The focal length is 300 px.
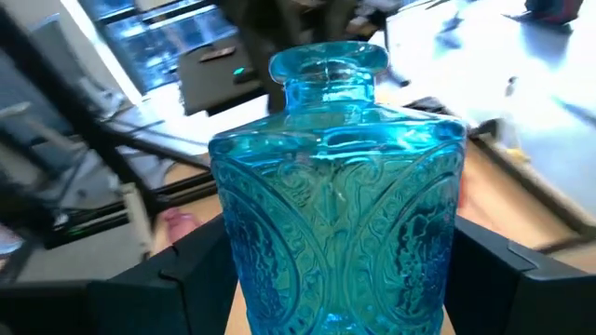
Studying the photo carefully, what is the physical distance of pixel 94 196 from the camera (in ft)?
7.514

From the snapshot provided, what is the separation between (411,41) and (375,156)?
342.2cm

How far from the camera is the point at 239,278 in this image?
0.083 meters

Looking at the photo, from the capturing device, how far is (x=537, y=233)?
1.558 ft

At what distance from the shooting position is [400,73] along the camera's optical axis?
104.16 inches

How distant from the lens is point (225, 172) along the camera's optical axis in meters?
0.071

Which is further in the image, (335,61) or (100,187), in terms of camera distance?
(100,187)

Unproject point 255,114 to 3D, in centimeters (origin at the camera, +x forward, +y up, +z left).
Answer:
(103.0, 17.6, 16.5)

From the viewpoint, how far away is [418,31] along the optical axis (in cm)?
316.2

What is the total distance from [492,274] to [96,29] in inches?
157.55

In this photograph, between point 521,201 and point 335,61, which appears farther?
point 521,201

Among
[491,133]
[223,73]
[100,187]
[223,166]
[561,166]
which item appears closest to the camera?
[223,166]

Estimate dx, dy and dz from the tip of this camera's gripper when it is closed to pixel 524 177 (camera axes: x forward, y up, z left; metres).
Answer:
(0.429, -0.001, -0.386)

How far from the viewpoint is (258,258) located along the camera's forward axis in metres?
0.073

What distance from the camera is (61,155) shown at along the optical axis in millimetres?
2655

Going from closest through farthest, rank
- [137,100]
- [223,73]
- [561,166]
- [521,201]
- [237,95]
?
[521,201]
[237,95]
[223,73]
[561,166]
[137,100]

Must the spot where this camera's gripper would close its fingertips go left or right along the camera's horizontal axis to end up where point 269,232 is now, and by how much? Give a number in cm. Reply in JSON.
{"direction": "left", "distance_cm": 1.8}

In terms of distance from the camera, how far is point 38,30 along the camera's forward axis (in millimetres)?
1762

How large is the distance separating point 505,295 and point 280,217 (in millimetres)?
52

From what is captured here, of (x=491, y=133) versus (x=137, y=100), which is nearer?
(x=491, y=133)

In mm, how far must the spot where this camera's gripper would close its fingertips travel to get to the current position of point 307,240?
43

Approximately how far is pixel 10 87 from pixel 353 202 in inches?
121.30

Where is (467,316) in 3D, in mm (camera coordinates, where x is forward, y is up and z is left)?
(79, -40, -43)

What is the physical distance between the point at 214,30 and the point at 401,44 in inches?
78.50

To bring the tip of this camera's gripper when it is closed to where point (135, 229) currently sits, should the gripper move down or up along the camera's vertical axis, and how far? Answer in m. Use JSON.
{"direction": "down", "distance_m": 0.118}

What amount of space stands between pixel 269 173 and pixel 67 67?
8.183ft

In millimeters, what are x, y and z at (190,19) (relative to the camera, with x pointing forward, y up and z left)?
(3157, 1554, 1197)
